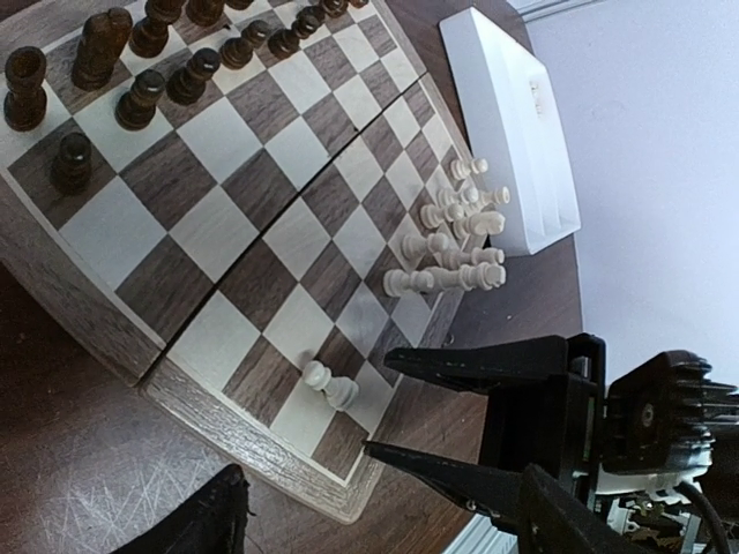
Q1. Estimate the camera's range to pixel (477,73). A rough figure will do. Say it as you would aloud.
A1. Three hundred forty millimetres

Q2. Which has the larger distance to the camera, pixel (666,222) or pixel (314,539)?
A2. Pixel (666,222)

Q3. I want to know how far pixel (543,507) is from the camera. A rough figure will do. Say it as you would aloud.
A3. Seventy-six millimetres

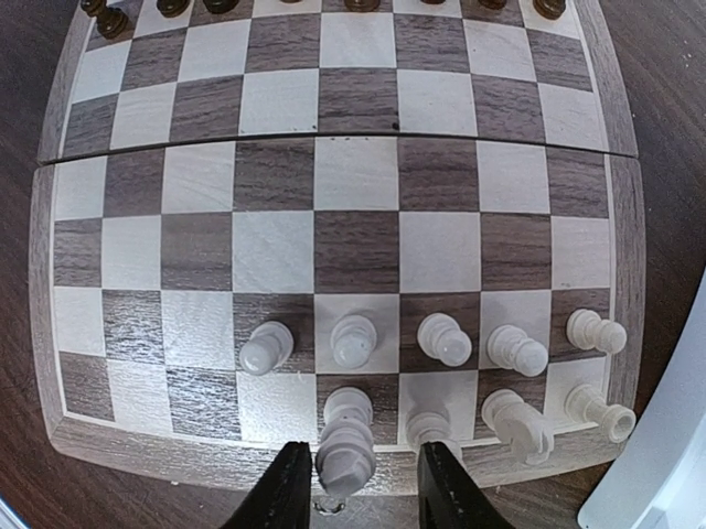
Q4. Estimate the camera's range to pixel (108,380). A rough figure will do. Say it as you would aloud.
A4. One hundred thirty-one millimetres

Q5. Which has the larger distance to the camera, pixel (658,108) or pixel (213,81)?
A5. Pixel (658,108)

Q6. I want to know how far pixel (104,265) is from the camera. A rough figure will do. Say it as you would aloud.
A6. One hundred thirty-two millimetres

